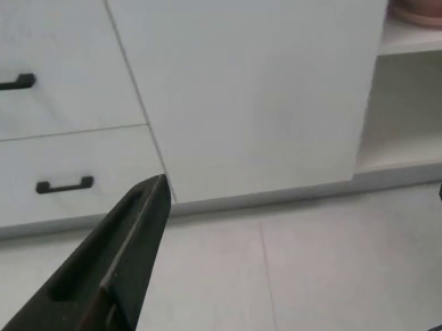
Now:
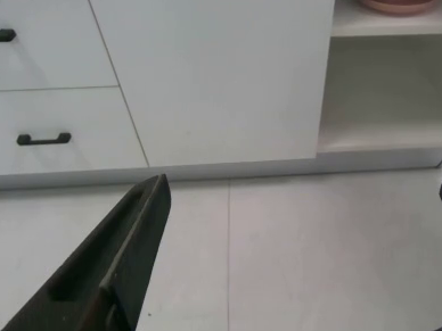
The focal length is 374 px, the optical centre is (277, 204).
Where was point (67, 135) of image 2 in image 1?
[90, 179]
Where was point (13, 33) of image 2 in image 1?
[32, 78]
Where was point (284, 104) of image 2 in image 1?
[322, 128]
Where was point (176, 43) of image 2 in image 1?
[211, 75]
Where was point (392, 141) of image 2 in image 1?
[429, 156]
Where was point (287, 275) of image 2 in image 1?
[337, 309]
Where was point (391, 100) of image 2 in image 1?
[419, 111]
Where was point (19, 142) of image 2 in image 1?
[38, 191]
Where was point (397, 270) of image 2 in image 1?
out of view
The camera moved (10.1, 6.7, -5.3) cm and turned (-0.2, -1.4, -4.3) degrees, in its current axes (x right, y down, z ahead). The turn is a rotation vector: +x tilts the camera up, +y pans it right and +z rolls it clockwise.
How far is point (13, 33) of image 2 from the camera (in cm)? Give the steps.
Same point in image 1: (32, 78)
Lens distortion: too large to triangulate
Estimated depth ≈ 58.7 cm
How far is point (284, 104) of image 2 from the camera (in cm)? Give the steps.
Same point in image 1: (322, 128)
Lens distortion: small
Corrected for the turn = (322, 128) rotated by (0.2, 1.4, 4.3) degrees = (337, 130)
Disparity in x = 337 - 284 = 53 px
Pixels from centre = 337 - 277 = 60 px
Depth = (focal length × move right - pixels from centre × move ahead) / disparity = (374 × 10.1 - 60 × (-5.3)) / 53 = (3777.4 - (-318)) / 53 = 4095.4 / 53 = 77.3 cm
